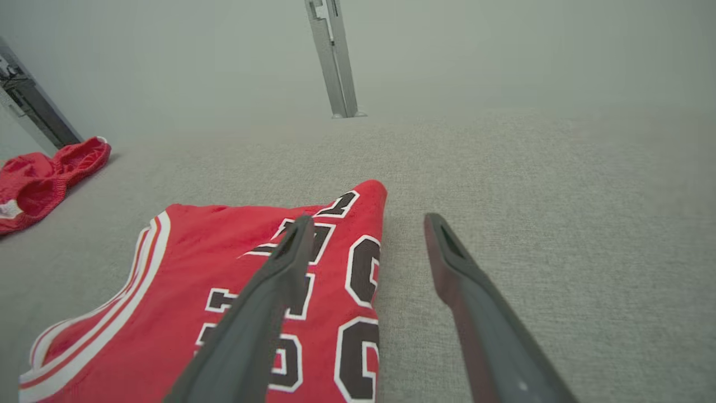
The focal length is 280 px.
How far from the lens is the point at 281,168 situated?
12.82 inches

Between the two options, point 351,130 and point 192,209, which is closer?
point 192,209

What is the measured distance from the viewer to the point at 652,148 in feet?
0.832

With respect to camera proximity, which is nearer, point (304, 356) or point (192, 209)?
point (304, 356)

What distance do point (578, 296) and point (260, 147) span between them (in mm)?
371

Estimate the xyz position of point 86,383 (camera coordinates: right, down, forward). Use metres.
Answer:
(-0.157, 0.106, 0.149)

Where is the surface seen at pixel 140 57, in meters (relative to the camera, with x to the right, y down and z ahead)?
(-0.618, -0.405, 0.757)

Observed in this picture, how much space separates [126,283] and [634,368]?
0.357 meters

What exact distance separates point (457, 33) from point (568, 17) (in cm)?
21.6

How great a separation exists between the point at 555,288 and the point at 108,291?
345mm

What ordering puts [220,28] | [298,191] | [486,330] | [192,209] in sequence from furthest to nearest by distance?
1. [220,28]
2. [298,191]
3. [192,209]
4. [486,330]

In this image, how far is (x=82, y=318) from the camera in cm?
17.9

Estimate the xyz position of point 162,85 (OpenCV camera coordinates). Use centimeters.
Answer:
(-58.2, -34.2, 80.4)

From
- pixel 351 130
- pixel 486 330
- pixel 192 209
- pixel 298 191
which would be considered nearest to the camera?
pixel 486 330

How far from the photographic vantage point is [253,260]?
174mm

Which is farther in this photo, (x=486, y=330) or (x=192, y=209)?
(x=192, y=209)

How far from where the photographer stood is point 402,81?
683mm

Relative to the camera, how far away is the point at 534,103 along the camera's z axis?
2.131ft

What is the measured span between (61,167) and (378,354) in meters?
0.549

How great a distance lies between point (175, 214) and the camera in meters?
0.236

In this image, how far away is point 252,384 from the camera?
0.060 meters

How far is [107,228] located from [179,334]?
0.234m

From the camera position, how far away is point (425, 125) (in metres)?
0.360
